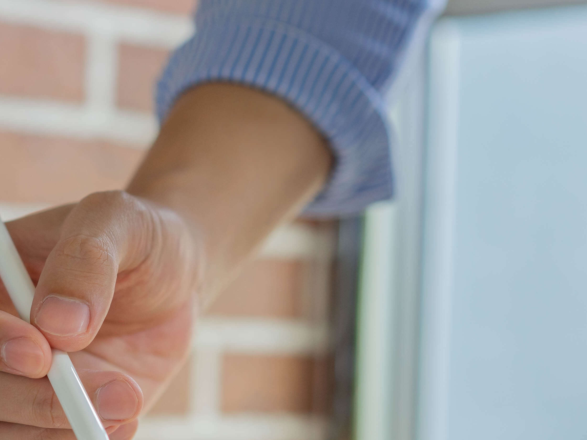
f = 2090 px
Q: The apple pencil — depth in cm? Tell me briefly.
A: Along the camera's viewing axis, the apple pencil is 68.3 cm out.
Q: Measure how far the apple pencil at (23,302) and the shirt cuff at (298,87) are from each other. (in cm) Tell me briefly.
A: distance from the apple pencil at (23,302) to the shirt cuff at (298,87) is roughly 15.9 cm
